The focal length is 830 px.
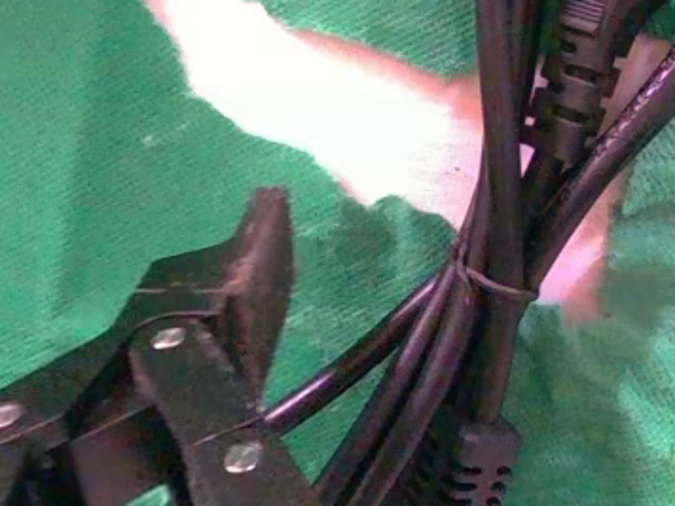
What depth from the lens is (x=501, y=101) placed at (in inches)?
5.61

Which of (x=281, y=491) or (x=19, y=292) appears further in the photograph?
(x=19, y=292)

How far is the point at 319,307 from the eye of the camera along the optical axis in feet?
0.606

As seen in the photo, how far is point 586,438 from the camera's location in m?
0.179

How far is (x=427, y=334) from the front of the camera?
0.526 ft

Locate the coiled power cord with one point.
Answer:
(636, 42)

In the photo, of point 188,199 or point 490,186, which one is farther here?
point 188,199

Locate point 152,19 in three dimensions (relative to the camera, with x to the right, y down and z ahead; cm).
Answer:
(-3.7, -4.8, 17.1)

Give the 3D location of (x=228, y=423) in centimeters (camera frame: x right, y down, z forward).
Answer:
(-1.2, 1.9, 9.9)

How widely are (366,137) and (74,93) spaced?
2.43 inches

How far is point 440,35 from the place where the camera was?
0.161m

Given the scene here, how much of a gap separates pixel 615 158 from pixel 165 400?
0.291 ft

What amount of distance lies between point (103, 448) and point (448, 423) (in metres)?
0.073

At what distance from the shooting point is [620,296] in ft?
0.553

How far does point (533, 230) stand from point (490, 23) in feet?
0.131

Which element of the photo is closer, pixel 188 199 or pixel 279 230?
pixel 279 230

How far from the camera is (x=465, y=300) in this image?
0.154 m

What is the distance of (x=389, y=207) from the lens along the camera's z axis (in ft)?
0.573
